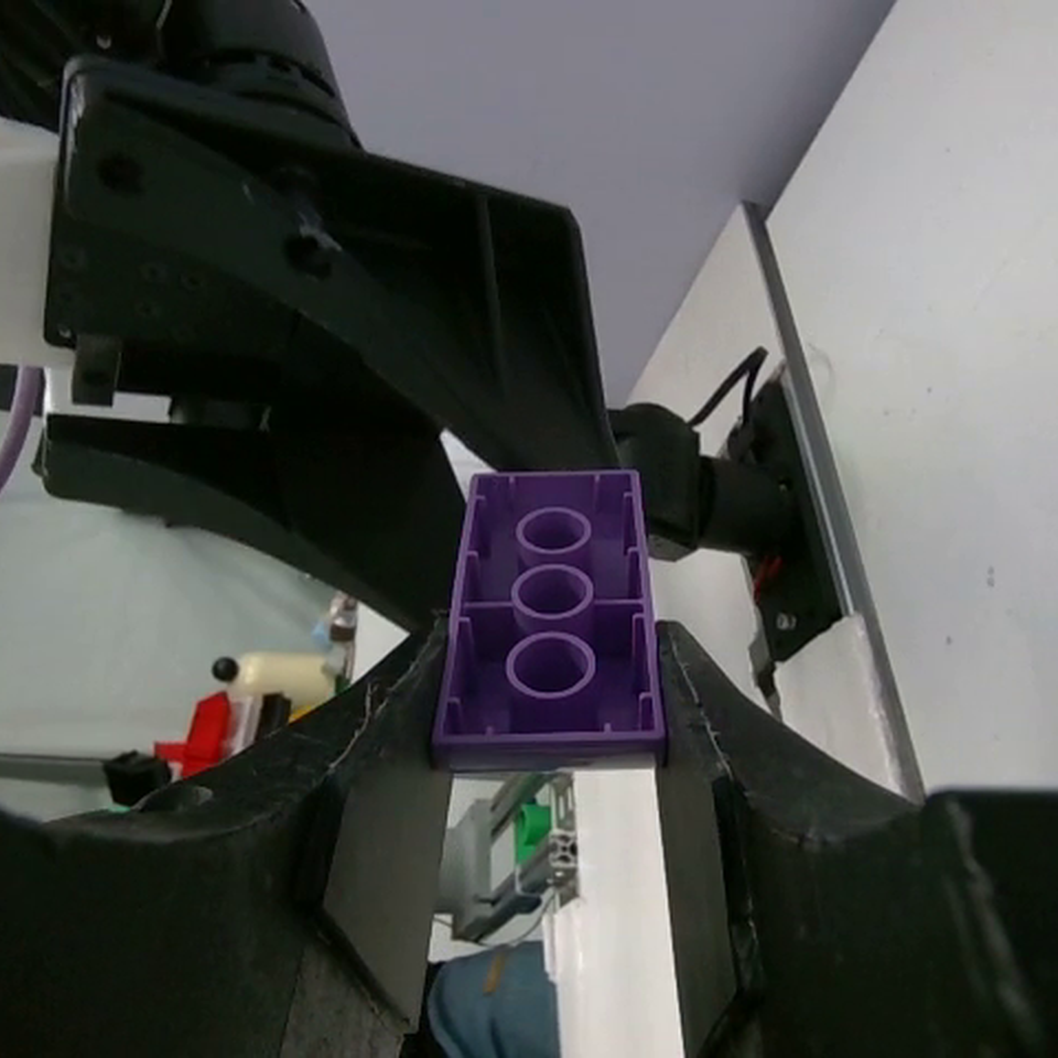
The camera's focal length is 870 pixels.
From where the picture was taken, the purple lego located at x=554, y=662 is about 127 mm away.
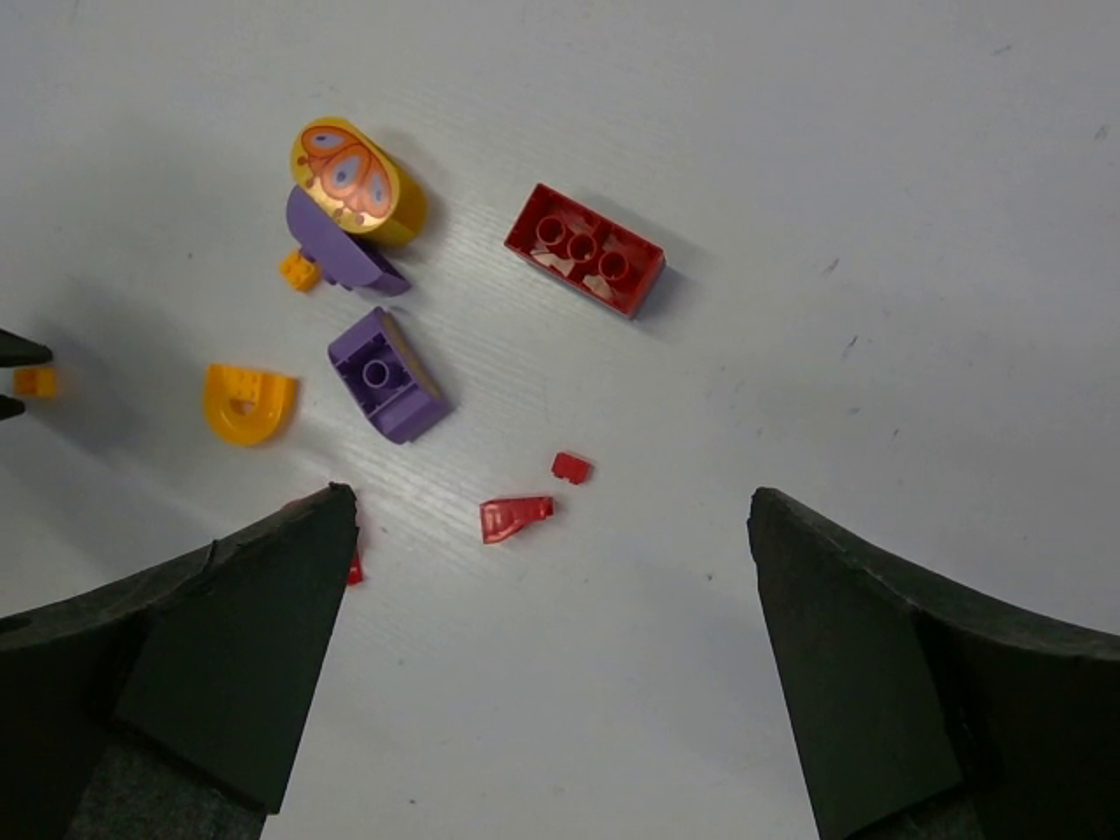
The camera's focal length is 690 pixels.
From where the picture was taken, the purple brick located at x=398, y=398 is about 325 mm away.
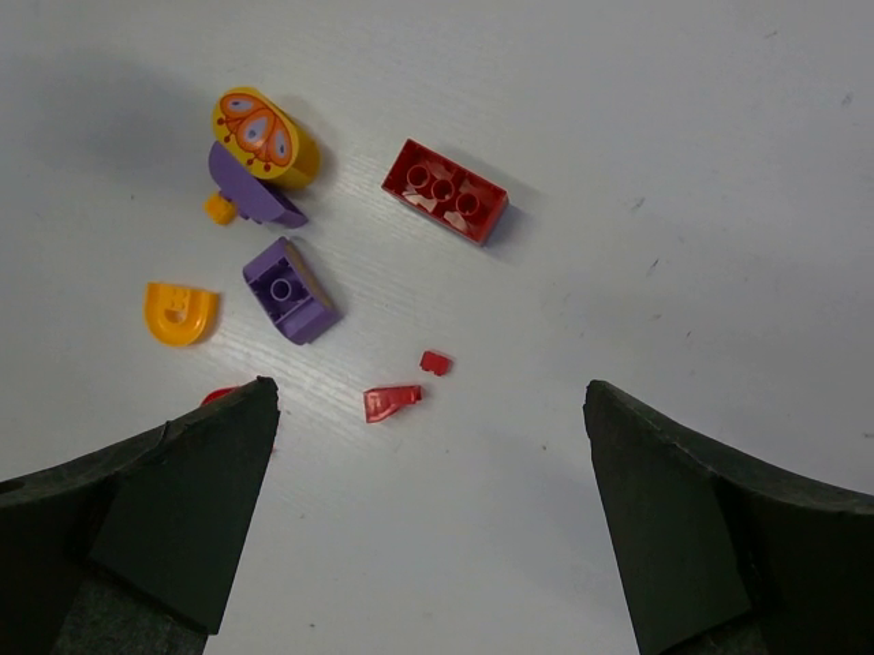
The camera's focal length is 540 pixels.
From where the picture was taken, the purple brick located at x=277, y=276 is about 331 mm away.
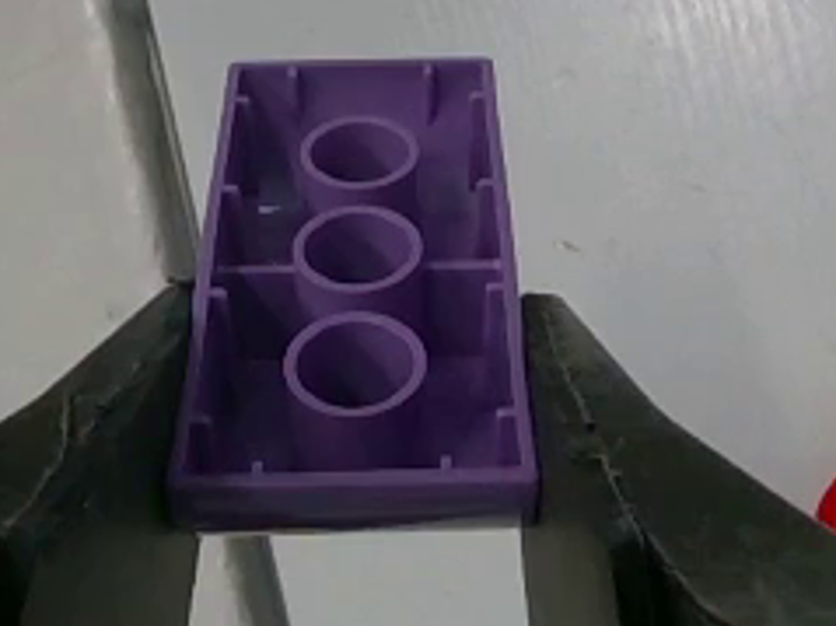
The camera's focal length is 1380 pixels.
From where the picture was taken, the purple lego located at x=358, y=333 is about 127 mm away.
